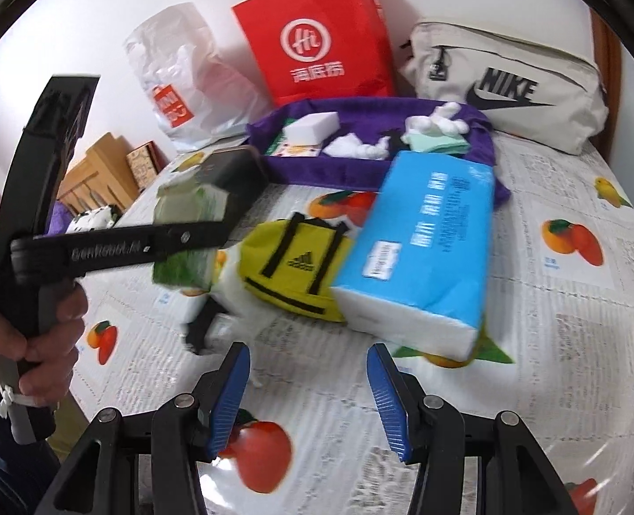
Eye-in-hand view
Can you tell how far the point at (x=355, y=422) is from the camera? -> Its depth is about 14.8 centimetres.
Distance of the point at (x=492, y=296) from the lens? -> 17.6 centimetres from the camera.
Depth of the point at (x=229, y=500) from the viewer? -> The point at (x=229, y=500) sits about 12.4 centimetres away.
Quick one: depth of the point at (x=354, y=365)? -> It's roughly 17.4 centimetres from the lens.
Quick one: depth of the point at (x=140, y=354)? -> 22.6 centimetres, roughly.
What is the depth value of the point at (x=355, y=482)? -> I'd estimate 12.2 centimetres.
